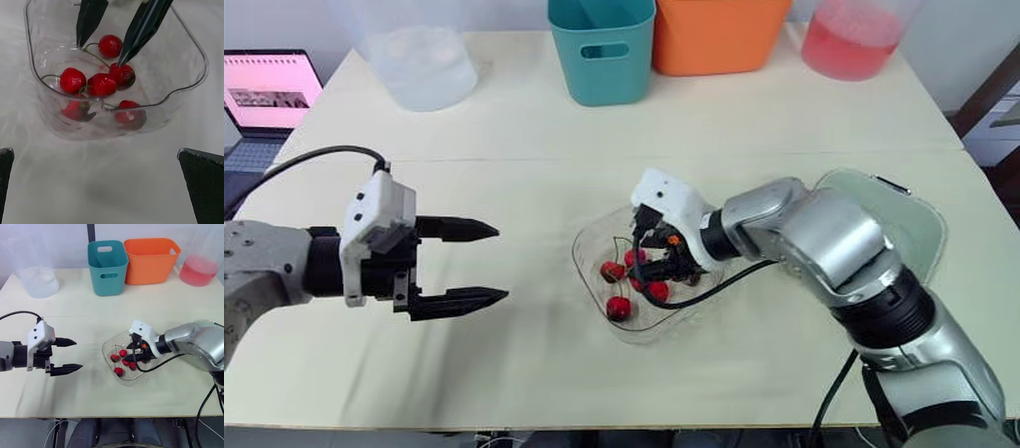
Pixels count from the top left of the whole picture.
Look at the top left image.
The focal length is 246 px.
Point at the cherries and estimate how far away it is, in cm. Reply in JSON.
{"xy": [102, 84], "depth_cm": 26.7}
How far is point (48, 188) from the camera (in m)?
0.212
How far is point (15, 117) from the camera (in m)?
0.252
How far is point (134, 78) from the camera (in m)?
0.281
